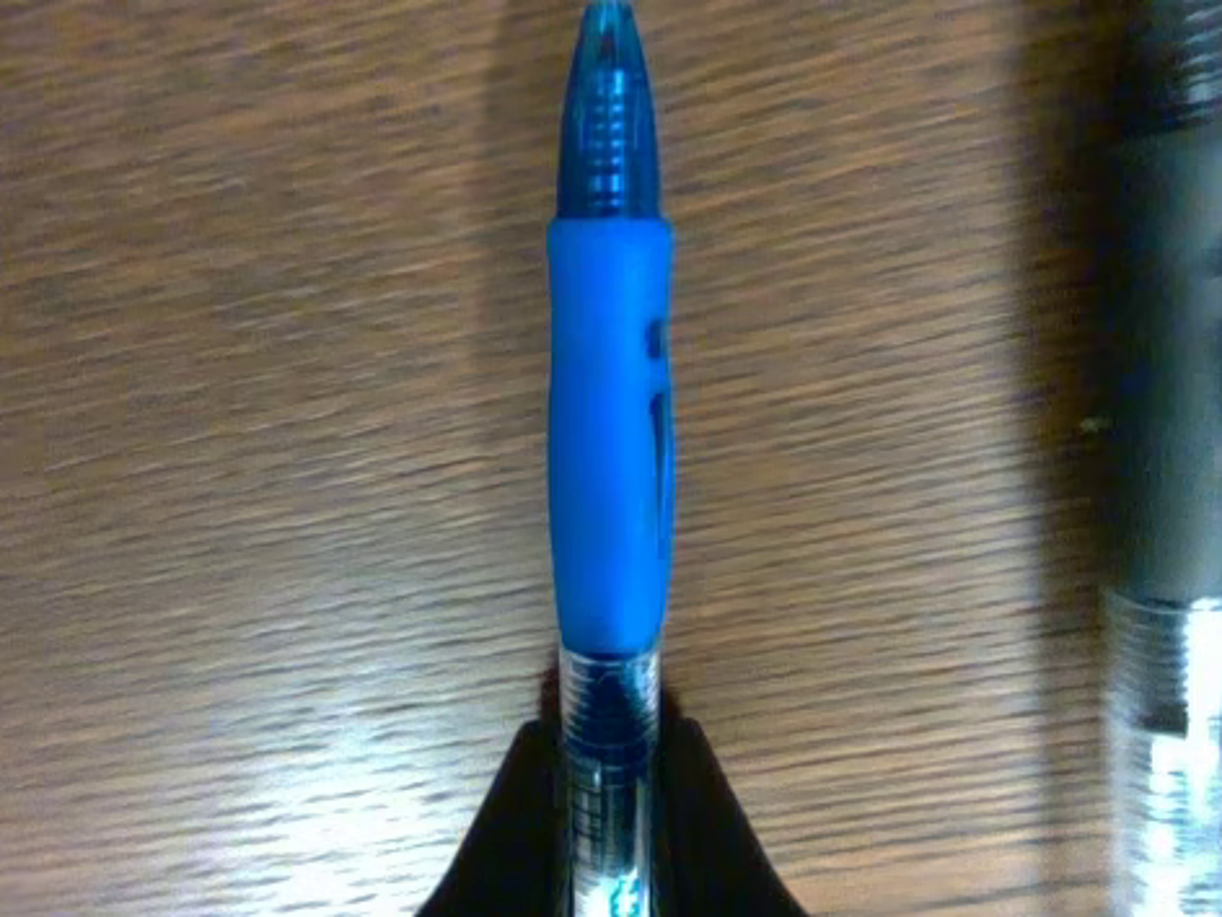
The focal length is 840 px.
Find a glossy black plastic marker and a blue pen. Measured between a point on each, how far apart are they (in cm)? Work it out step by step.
Glossy black plastic marker: at (1184, 151), depth ≈ 6.6 cm
Blue pen: at (609, 231), depth ≈ 7.2 cm
Gap in the image plane ≈ 4.6 cm
Depth gap = 7.2 - 6.6 = 0.6 cm
Total distance = √(gap in the image plane² + depth gap²) = √(4.6² + 0.6²) = 4.6 cm
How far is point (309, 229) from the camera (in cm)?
8.2
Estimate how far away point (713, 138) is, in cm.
7.6
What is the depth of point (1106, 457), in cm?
7.9
